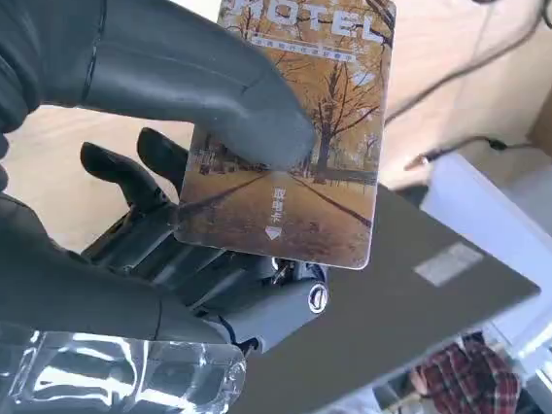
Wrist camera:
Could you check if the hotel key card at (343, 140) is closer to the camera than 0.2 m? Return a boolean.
true
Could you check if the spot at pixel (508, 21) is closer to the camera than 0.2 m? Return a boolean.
false
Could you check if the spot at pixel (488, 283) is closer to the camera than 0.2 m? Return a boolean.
false
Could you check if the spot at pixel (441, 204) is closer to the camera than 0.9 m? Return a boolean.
true
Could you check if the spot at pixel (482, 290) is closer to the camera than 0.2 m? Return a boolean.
false
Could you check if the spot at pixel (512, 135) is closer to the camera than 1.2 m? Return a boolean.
true
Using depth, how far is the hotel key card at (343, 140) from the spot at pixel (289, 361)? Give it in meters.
approx. 0.249 m
